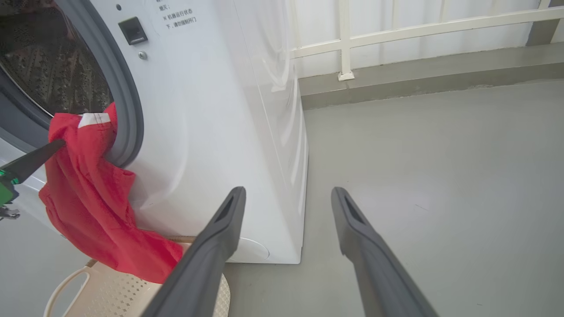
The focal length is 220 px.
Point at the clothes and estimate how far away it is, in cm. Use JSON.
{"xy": [88, 194], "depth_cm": 29.7}
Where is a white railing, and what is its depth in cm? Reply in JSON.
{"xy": [395, 31], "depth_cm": 85.2}
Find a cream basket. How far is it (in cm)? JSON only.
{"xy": [109, 293], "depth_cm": 42.4}
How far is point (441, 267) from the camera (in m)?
0.387
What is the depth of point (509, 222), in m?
0.416
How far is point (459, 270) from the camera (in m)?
0.375
